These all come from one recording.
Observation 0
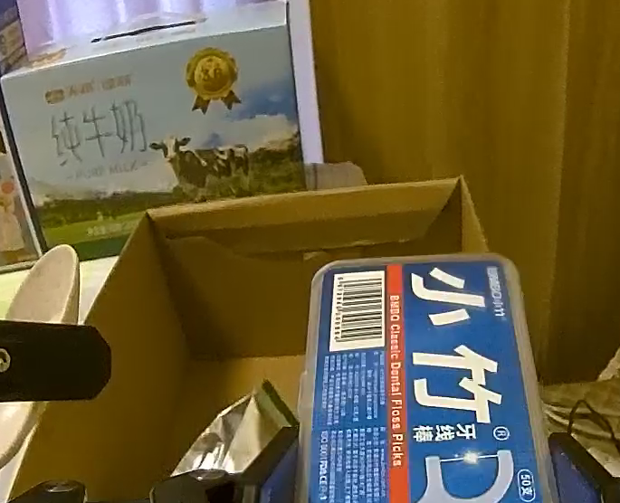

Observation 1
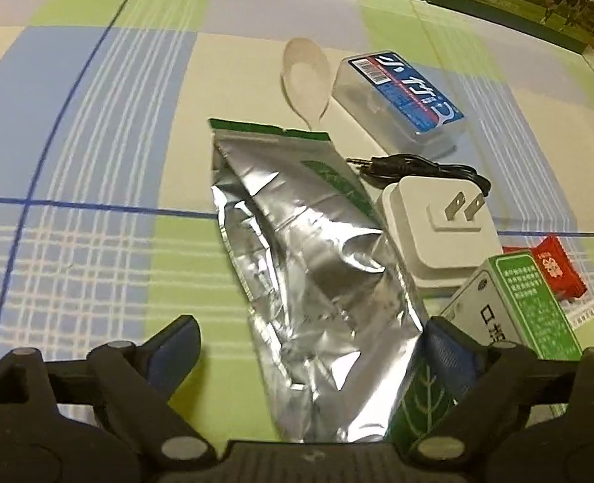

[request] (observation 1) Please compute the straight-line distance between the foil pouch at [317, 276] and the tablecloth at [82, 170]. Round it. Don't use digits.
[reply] six inches
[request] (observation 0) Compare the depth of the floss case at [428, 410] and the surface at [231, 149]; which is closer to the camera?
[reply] the floss case at [428, 410]
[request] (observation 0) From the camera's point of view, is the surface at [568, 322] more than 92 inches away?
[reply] no
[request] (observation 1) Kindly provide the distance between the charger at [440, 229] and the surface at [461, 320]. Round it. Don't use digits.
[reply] two inches
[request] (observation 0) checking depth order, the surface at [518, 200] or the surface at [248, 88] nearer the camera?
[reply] the surface at [248, 88]
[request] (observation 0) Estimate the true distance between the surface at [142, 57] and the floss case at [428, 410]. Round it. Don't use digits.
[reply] twenty inches
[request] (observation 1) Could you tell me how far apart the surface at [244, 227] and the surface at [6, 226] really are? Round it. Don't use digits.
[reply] five inches
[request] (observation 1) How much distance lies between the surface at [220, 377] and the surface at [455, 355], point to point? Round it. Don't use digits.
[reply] four inches
